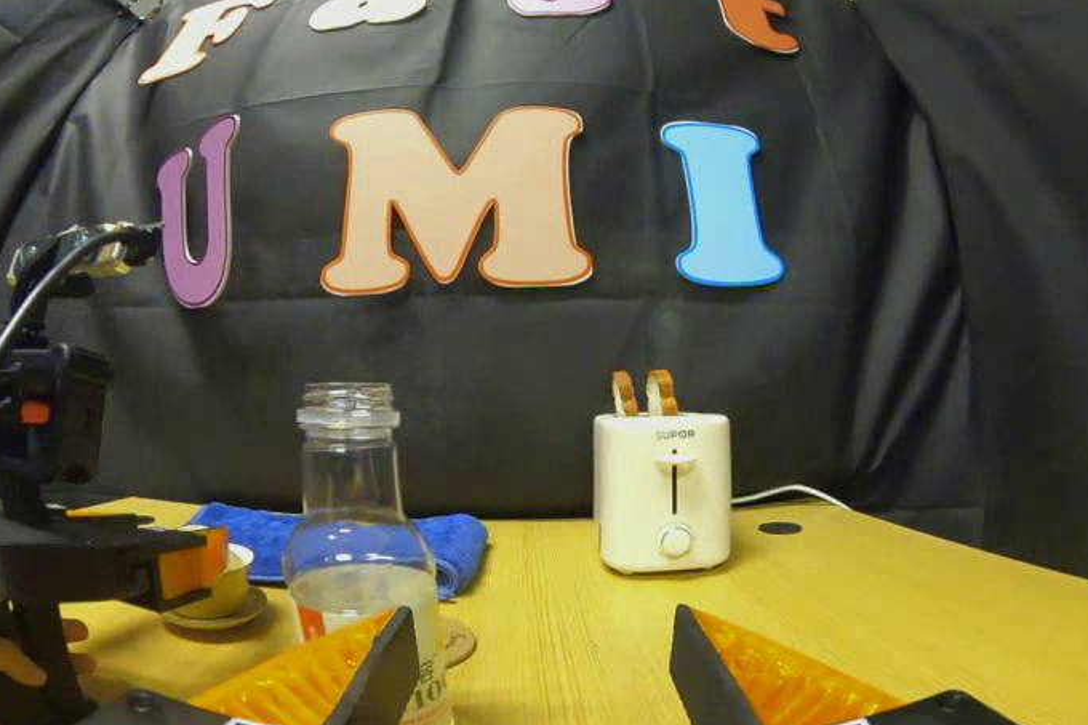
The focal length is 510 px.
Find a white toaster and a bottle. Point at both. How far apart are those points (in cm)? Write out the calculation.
White toaster: pixel (658, 448), depth ≈ 45.3 cm
Bottle: pixel (360, 560), depth ≈ 16.6 cm
Offset across the image ≈ 16.5 cm
Depth offset = 45.3 − 16.6 = 28.7 cm
Distance = √(offset across the image² + depth offset²) = √(16.5² + 28.7²) = 33.1 cm
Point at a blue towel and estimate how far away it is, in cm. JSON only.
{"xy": [261, 528], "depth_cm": 49.2}
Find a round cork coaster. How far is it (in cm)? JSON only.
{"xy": [460, 640], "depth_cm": 33.4}
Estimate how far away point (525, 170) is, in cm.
65.7
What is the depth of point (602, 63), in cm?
67.1
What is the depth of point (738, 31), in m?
0.690
